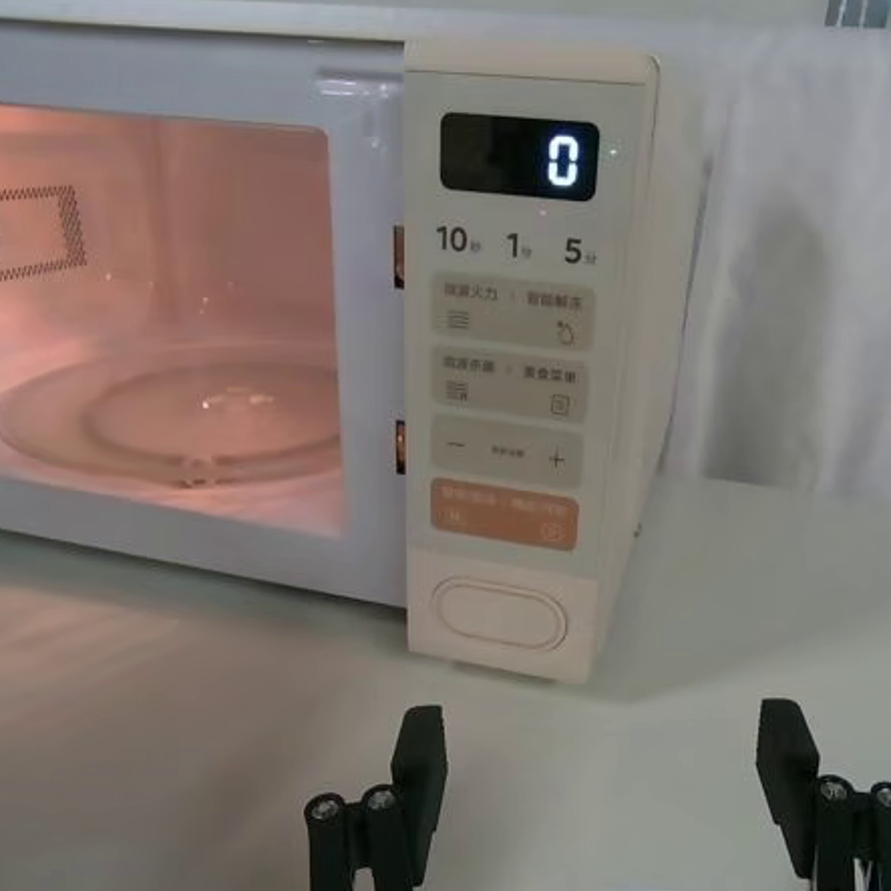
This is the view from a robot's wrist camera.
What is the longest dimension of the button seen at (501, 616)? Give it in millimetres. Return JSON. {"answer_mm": 56}
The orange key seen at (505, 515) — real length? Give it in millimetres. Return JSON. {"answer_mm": 59}
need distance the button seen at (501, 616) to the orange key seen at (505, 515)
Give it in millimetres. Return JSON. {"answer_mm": 47}
